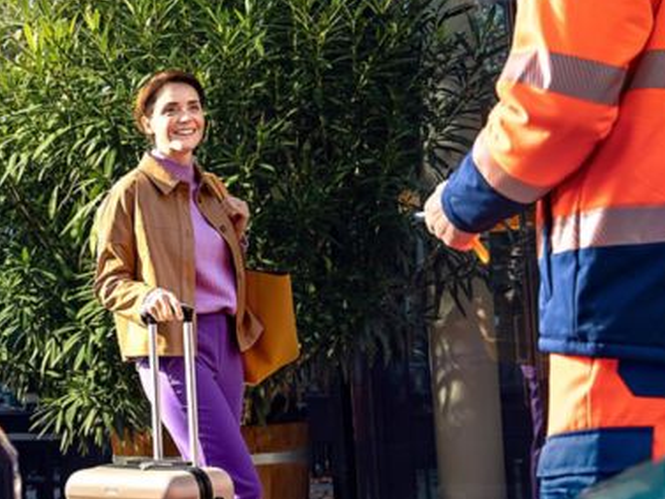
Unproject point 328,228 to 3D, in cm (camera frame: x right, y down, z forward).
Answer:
(-2, -10, 749)

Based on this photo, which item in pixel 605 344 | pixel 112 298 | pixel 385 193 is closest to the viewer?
pixel 605 344

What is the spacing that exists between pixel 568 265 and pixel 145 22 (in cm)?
503

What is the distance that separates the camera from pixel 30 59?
25.5 ft

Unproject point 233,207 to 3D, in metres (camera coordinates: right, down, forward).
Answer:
(-0.35, -0.15, 5.87)

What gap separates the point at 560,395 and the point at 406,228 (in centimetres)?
478

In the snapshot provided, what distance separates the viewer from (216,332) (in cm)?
569

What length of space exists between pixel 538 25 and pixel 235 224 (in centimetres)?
323

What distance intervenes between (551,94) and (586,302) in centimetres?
35

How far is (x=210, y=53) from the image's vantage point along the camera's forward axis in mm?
7428

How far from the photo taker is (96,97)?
24.9ft

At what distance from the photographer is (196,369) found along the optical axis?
5.58m

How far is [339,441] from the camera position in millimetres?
7986

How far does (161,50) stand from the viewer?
298 inches

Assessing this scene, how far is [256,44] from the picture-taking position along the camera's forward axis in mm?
7379

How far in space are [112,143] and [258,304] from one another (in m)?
1.89

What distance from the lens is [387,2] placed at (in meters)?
7.72

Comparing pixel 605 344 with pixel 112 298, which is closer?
pixel 605 344

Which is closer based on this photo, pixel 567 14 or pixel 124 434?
pixel 567 14

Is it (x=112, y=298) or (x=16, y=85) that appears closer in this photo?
(x=112, y=298)

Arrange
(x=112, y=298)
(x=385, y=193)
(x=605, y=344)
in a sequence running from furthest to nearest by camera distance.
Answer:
(x=385, y=193)
(x=112, y=298)
(x=605, y=344)

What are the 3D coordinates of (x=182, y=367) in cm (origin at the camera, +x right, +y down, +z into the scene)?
(-50, 40, 555)

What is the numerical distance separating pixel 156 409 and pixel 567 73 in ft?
9.39
